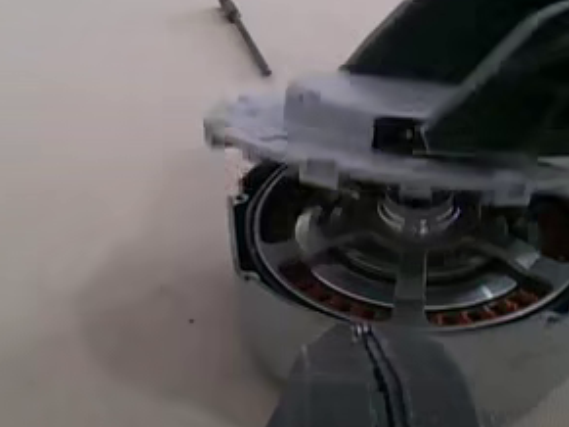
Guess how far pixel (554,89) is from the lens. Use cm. Roughly 13.9 cm.
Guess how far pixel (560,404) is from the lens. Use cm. Roughly 14.6 cm.
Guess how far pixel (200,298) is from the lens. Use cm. Roughly 17.1 cm.
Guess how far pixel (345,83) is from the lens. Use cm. Roughly 16.8 cm.
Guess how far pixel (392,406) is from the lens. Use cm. Roughly 7.1 cm.
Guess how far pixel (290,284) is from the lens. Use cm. Roughly 13.8 cm.
